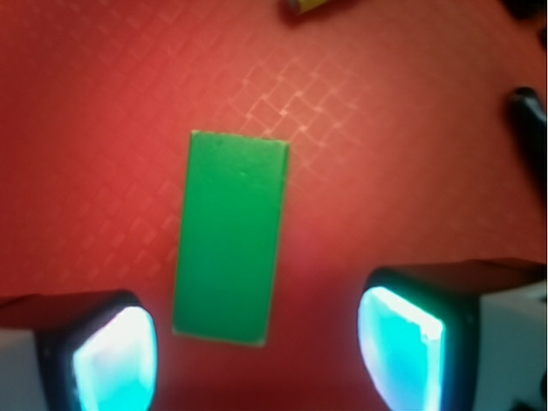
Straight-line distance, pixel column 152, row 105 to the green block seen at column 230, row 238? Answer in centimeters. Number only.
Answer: 5.4
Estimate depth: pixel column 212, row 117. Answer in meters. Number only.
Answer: 0.095
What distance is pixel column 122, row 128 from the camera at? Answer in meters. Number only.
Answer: 0.096
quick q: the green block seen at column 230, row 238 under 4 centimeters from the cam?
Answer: No.
